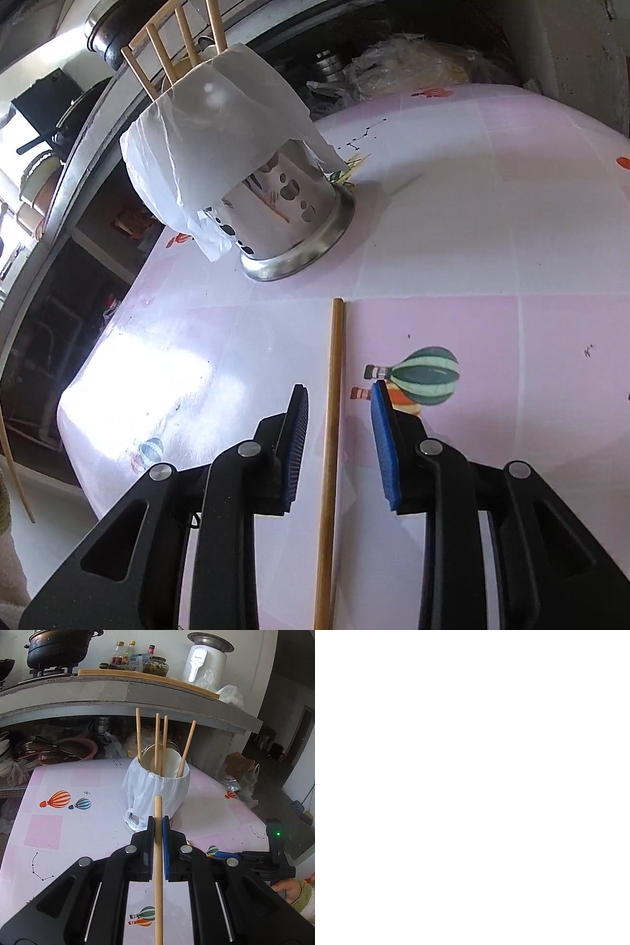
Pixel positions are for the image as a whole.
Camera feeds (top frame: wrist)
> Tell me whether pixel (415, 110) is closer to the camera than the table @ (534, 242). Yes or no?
No.
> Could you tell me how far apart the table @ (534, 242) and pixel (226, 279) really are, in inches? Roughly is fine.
Roughly 10 in.
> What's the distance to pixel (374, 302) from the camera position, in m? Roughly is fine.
Pixel (374, 302) sits about 0.18 m away.
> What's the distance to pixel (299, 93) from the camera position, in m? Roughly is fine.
That's 0.67 m.
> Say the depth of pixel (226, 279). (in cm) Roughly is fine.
I'd say 28 cm.
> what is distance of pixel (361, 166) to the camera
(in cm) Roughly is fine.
About 27 cm.
